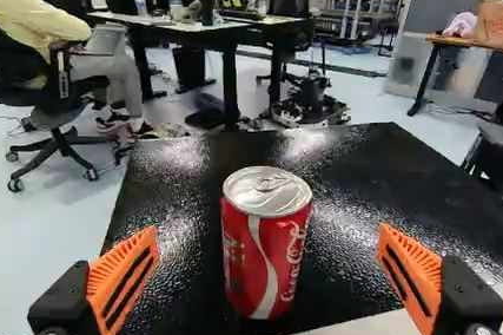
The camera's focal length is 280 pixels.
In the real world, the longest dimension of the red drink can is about 11 centimetres.
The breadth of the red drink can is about 5 centimetres.
